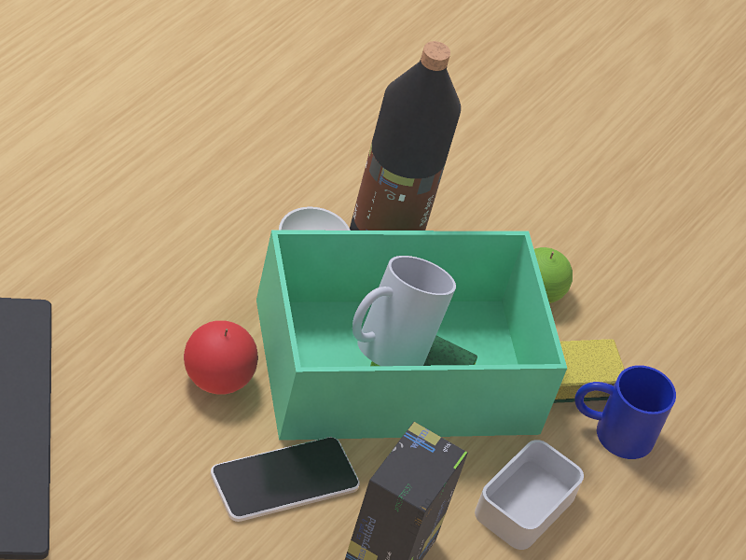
As the crow flies, the tray located at (529, 494) to point (447, 277) is 0.25 m.
Measured from the camera, the mug located at (631, 410) is 2.25 m away.
Looking through the camera, the tray located at (529, 494) is about 2.25 m away.
The distance between the lens and point (480, 425) is 2.27 m.
Along the camera's viewing axis, point (366, 175) is 2.36 m out.
The phone located at (283, 479) sits 2.19 m from the camera.
